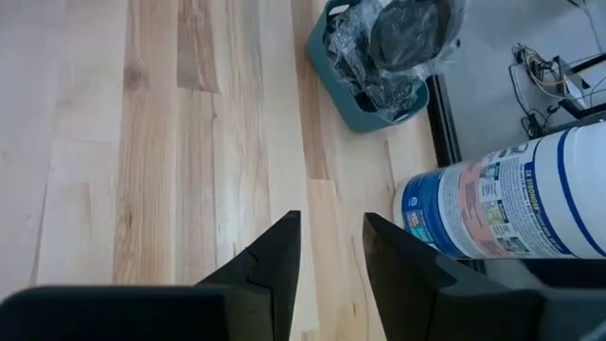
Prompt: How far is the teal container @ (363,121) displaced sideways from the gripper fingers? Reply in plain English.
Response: Around 5.8 cm to the right.

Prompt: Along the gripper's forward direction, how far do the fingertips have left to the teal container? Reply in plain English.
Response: That'd be 25.5 cm.

